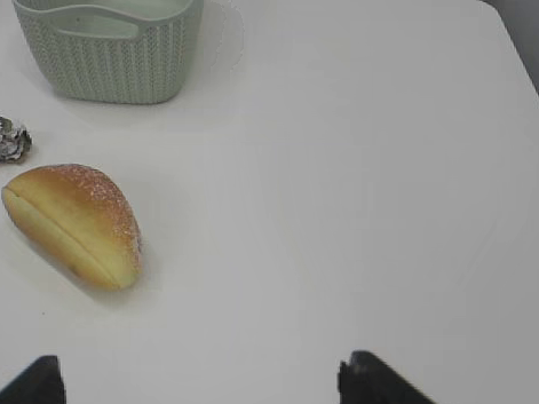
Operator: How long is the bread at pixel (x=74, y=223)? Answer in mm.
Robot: It's about 103 millimeters long.
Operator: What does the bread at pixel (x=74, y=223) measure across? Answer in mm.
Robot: Around 66 millimeters across.
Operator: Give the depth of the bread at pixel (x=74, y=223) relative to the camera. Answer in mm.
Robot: Somewhere near 361 millimeters.
